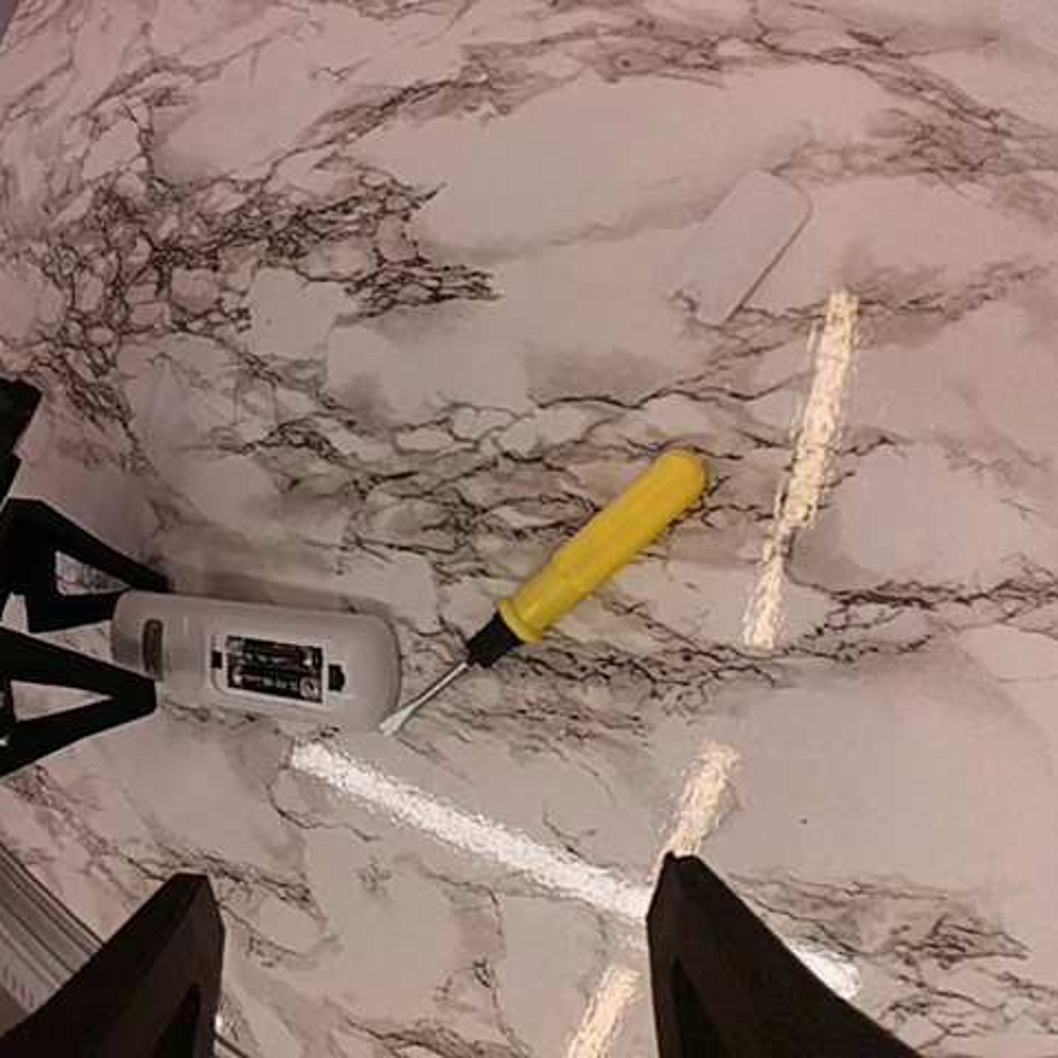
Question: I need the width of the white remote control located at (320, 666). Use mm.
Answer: Roughly 45mm.

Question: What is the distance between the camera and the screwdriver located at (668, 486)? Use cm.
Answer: Roughly 22.8cm.

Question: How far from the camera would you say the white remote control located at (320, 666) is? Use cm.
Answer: Roughly 28.2cm.

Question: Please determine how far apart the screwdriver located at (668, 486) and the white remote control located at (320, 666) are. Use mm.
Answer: Roughly 143mm.

